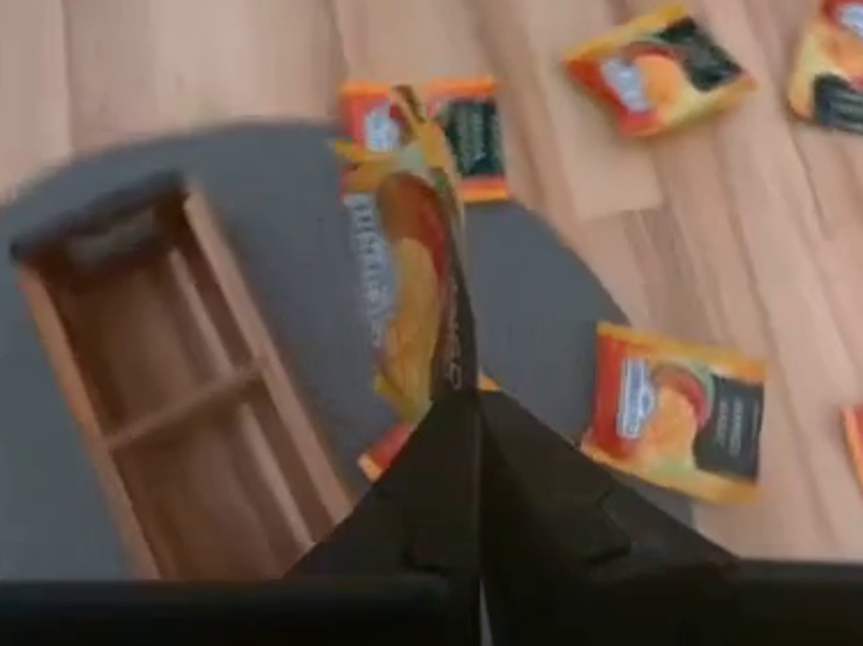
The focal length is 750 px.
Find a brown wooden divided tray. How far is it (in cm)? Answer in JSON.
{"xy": [220, 481], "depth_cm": 31.2}
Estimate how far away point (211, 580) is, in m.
0.30
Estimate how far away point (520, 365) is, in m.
0.33
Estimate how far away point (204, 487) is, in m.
0.31
